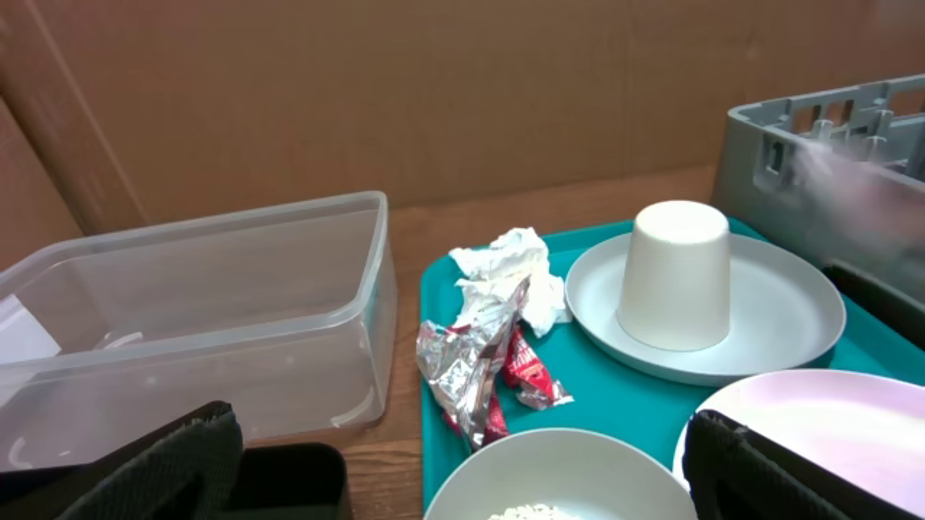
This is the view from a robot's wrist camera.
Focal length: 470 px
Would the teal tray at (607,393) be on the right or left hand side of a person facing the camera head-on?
left

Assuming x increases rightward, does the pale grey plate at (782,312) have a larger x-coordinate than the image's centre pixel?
yes

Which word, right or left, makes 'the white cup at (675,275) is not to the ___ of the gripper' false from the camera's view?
right

